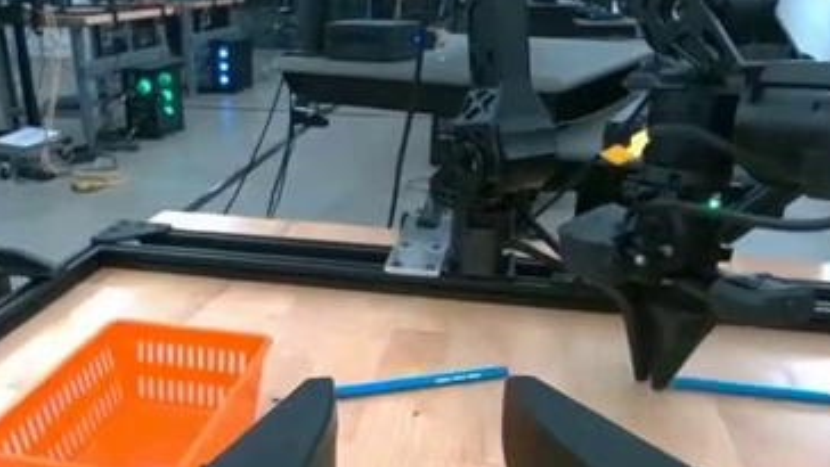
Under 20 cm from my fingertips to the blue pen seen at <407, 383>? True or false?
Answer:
False
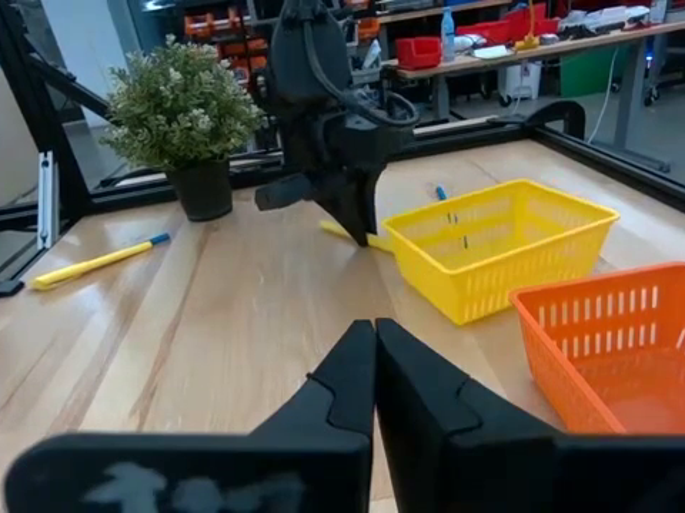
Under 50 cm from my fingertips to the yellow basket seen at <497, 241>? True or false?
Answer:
True
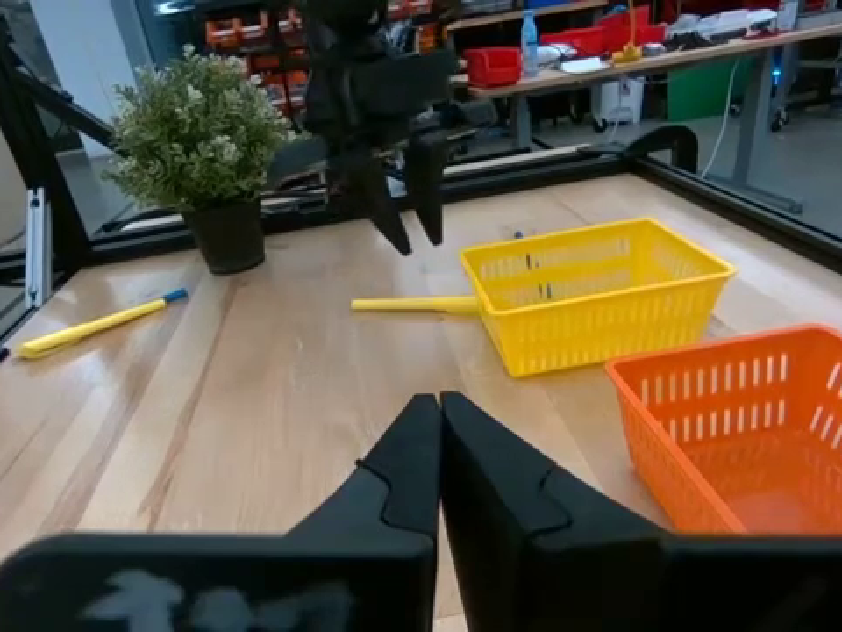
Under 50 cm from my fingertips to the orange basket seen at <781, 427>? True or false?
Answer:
True
